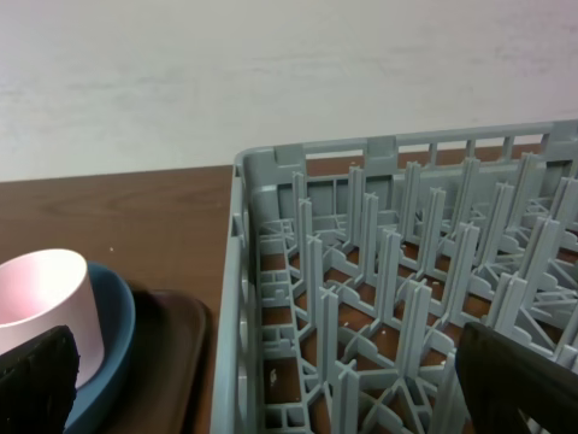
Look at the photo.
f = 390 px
- Estimate how much forward motion is left before the fingertips come level with the plate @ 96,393. In mm, please.
- About 92 mm
- Tell me the horizontal and vertical moves to align the end effector with the plate. In mm, please.
- Left by 95 mm / down by 119 mm
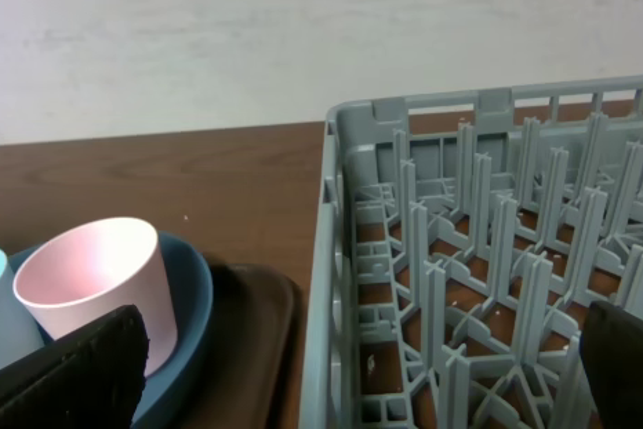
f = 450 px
- Estimate how much forward motion is left before the fingertips come level with the plate @ 169,382. In mm, please.
- About 92 mm
- Tell me the horizontal and vertical moves to align the end effector with the plate @ 169,382. In mm, please.
- Left by 95 mm / down by 119 mm
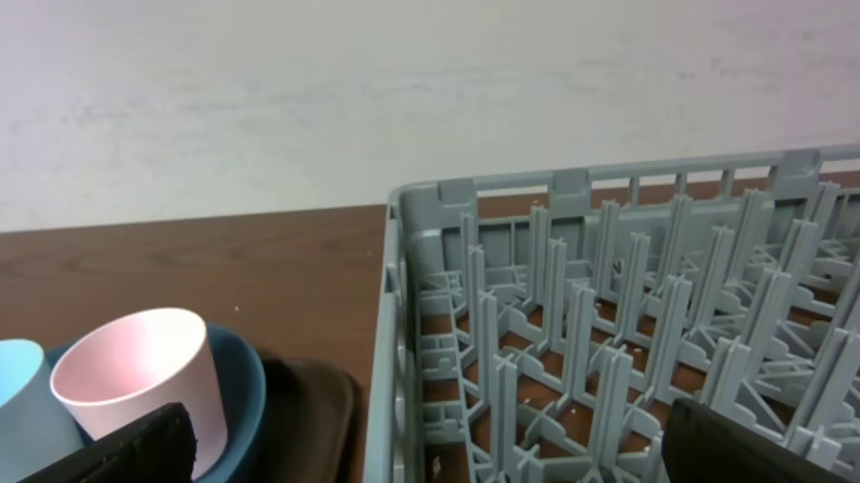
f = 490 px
- Estimate how much forward motion is left before the fingertips come level with the light-blue cup. In mm, please.
- About 104 mm
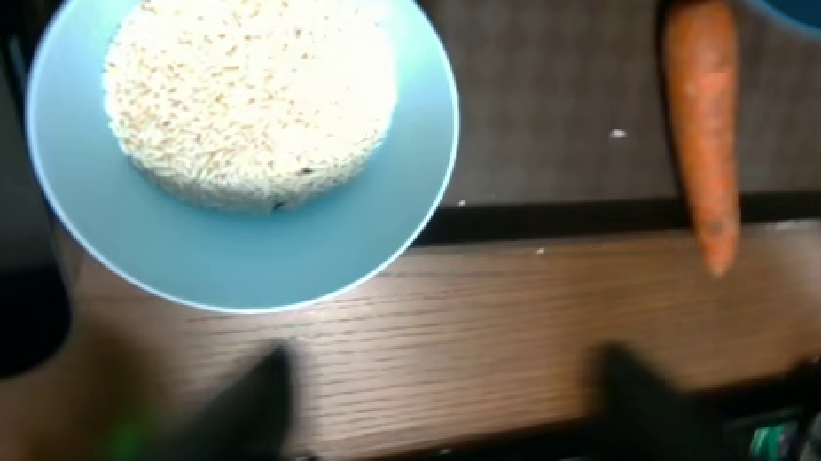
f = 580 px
- Estimate how much forward motion is left before the fingertips come level with the carrot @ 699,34. In mm, please.
- About 156 mm
